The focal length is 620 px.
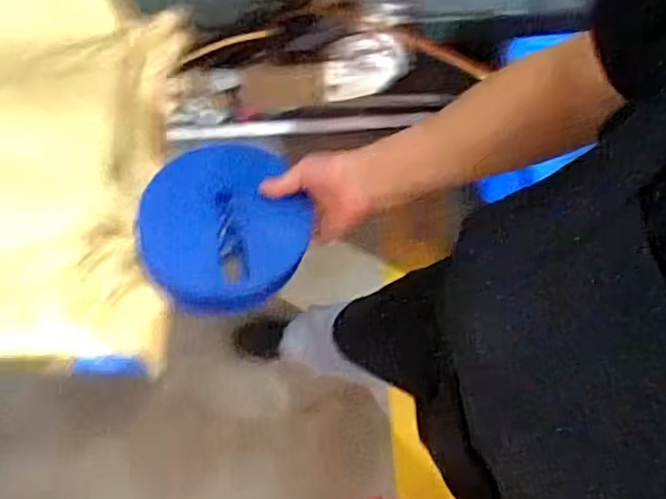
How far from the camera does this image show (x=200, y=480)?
52.15 inches

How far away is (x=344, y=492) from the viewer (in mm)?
1354

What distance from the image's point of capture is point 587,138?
499mm

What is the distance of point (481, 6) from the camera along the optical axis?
1.34 m

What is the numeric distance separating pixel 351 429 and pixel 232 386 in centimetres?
27.6

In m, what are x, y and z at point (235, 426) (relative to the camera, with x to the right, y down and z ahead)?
(-0.208, 0.378, 1.329)

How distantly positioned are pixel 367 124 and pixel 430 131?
975mm

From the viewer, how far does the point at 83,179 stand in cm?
90.9

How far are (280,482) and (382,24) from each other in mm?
990

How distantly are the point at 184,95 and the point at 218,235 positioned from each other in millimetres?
602

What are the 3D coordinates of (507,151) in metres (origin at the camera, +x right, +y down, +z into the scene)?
(0.143, -0.080, 0.510)

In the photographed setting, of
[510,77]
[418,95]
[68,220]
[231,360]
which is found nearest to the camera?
[510,77]

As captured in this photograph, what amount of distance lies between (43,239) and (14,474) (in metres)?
0.77

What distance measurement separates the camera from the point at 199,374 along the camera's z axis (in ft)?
4.30

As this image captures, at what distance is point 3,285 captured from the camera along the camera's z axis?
0.91 metres

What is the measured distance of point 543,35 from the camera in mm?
1101

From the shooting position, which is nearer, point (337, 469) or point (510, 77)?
point (510, 77)

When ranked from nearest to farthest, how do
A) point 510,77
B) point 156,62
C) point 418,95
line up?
point 510,77 < point 156,62 < point 418,95

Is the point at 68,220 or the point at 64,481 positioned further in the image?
the point at 64,481

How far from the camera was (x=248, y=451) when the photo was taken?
1333 millimetres

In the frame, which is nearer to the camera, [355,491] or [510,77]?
[510,77]

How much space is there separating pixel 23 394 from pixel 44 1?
0.85 meters

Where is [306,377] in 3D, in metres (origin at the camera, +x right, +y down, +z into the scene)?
(-0.058, 0.276, 1.340)
